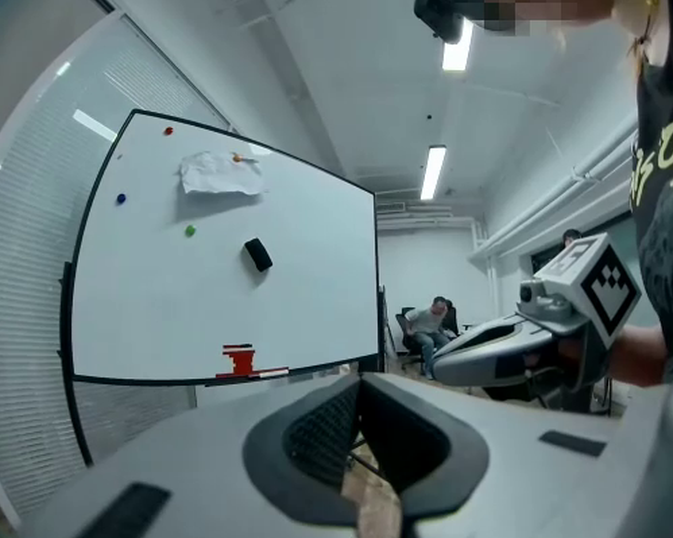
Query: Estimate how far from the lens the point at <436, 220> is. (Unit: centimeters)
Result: 348.6 centimeters.
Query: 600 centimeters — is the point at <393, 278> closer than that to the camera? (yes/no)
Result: Yes.
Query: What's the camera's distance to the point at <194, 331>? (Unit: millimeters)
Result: 515 millimeters.
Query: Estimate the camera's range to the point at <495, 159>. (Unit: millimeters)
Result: 2458 millimeters.
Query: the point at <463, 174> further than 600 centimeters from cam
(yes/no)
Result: No.
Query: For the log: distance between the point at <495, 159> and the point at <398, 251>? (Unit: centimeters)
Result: 232.1 centimeters.
